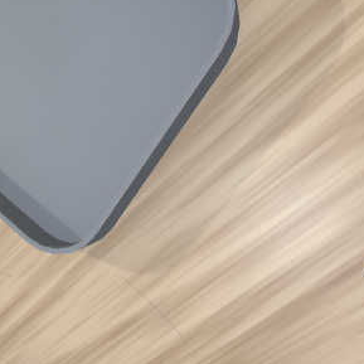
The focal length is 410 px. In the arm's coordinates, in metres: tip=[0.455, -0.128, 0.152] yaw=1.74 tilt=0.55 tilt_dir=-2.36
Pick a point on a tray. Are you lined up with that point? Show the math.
Tray: at (42, 42)
Where the gripper would land: (230, 214)
Offset right in the image ≈ -0.097 m
Offset up in the image ≈ 0.089 m
Image right, in the arm's axes = (cos(yaw), sin(yaw)) = (cos(1.74), sin(1.74)) = (-0.168, 0.986)
Image up, in the arm's axes = (-sin(yaw), cos(yaw)) = (-0.986, -0.168)
Move = offset right * image right + offset up * image up = -0.097 * (-0.168, 0.986) + 0.089 * (-0.986, -0.168) = (-0.071, -0.111) m
Target = tip + move = (0.455, -0.128) + (-0.071, -0.111) = (0.384, -0.239) m
Length of the move = sqrt((-0.071)^2 + (-0.111)^2) = 0.132 m
Lined up (within 0.02 m)? 0.132 >= 0.02, so no
